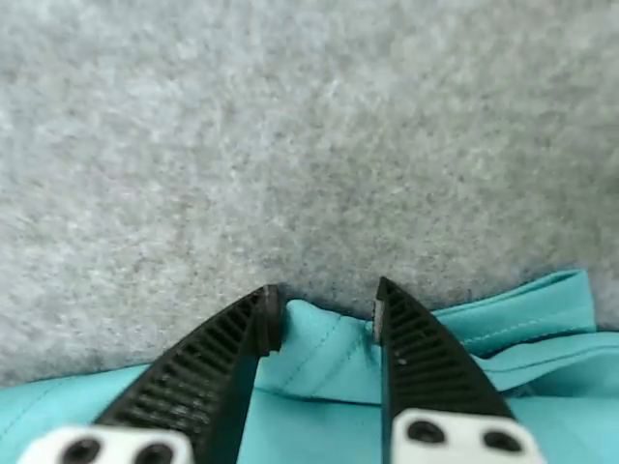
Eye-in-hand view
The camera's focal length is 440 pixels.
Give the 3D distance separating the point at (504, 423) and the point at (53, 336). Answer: 5.6 inches.
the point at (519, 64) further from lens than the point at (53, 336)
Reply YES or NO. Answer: NO.
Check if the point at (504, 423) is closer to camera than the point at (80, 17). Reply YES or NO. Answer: YES.
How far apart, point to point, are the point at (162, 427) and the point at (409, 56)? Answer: 3.7 inches.
